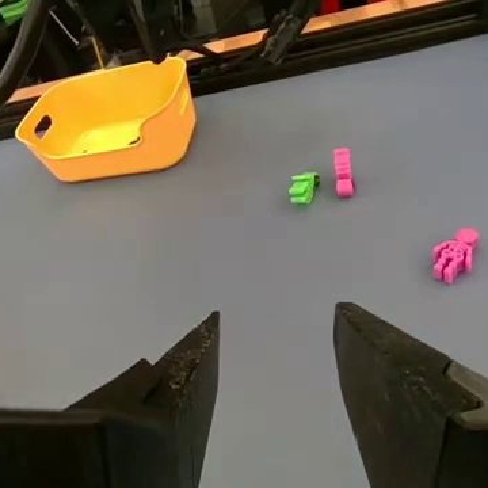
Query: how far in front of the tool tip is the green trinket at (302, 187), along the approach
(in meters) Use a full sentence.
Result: For the fingertips to be even with the green trinket at (302, 187), the arm must advance 0.198 m.
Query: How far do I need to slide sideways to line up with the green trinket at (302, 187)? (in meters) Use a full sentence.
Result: Laterally, the green trinket at (302, 187) lies away from the gripper tips by 0.041 m right.
